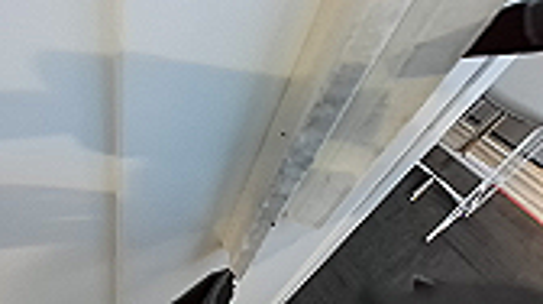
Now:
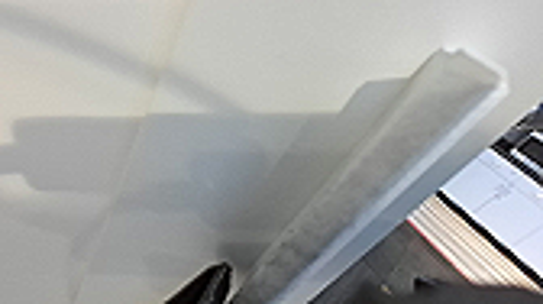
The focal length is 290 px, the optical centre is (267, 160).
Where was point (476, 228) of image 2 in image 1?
out of view
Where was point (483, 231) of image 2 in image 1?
out of view
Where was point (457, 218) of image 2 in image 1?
out of view
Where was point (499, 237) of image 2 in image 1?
out of view
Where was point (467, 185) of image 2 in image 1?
out of view
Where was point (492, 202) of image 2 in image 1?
out of view
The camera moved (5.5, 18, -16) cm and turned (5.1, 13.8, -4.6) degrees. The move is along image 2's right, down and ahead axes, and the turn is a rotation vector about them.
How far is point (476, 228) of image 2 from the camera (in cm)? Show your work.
Match in image 1: out of view, so can't triangulate
Depth by eye ≈ 312.9 cm
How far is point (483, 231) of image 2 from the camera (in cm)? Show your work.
Match in image 1: out of view, so can't triangulate
Depth by eye ≈ 310.0 cm
